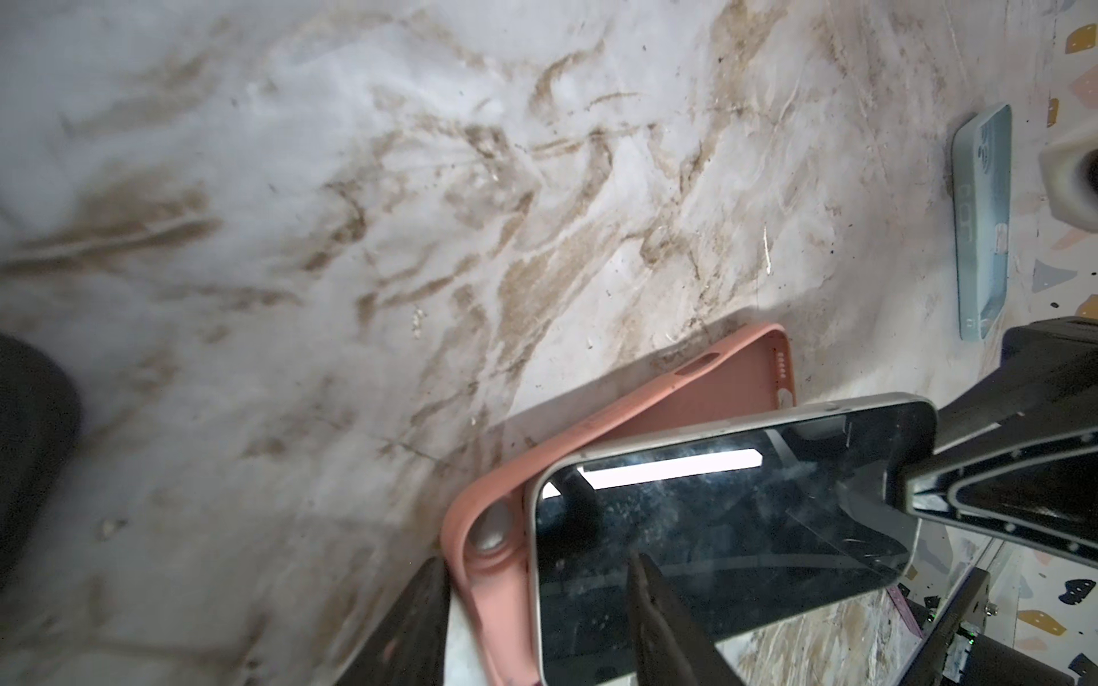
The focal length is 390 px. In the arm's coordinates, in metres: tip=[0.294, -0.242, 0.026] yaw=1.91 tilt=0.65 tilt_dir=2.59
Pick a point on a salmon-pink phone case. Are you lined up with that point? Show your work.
Salmon-pink phone case: at (486, 573)
Where the gripper would land, going straight down: (526, 571)
Offset right in the picture ~ -0.008 m
Offset up in the picture ~ 0.000 m
Picture right, in the arm's axes = (cos(yaw), sin(yaw)) = (cos(1.91), sin(1.91)) = (-0.333, 0.943)
Picture up, in the arm's axes = (-sin(yaw), cos(yaw)) = (-0.943, -0.333)
Move = offset right * picture right + offset up * picture up = -0.008 * (-0.333, 0.943) + 0.000 * (-0.943, -0.333) = (0.003, -0.008) m
New position = tip + move = (0.294, -0.242) + (0.003, -0.008) = (0.297, -0.250) m
Length of the move = sqrt(0.003**2 + (-0.008)**2) = 0.009 m
Lined up (within 0.02 m)? 0.009 < 0.02, so yes
